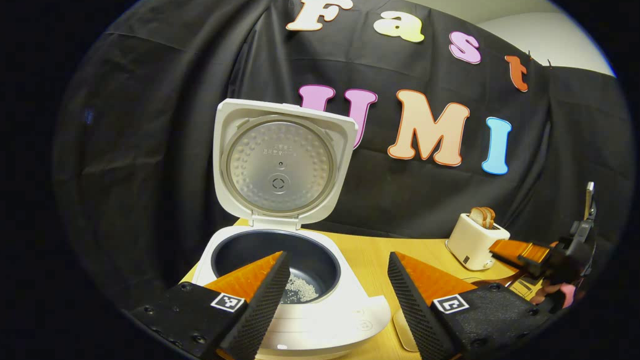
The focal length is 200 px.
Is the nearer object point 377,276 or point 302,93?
point 377,276

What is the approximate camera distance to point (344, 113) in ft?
2.33

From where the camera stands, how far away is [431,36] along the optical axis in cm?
52.7

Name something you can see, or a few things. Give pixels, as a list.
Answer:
- white round rice cooker (311,308)

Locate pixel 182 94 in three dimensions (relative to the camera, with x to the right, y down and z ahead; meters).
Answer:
(-0.449, -0.292, 0.461)

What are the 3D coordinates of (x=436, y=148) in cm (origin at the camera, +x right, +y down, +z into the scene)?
(44.8, -13.4, 65.9)

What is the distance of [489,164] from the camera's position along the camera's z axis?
0.62 m

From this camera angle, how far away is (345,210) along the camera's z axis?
2.602 feet

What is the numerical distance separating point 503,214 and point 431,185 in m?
0.44

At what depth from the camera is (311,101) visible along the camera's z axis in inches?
28.38

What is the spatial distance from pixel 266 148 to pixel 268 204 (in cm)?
12.1

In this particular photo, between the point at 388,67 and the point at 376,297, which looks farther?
the point at 388,67

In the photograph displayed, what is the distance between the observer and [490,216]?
45.5 cm

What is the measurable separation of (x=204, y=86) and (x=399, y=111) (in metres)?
0.73

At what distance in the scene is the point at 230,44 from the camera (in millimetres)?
562

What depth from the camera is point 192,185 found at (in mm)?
617

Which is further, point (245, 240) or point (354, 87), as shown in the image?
point (354, 87)

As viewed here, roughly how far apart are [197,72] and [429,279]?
0.79 meters
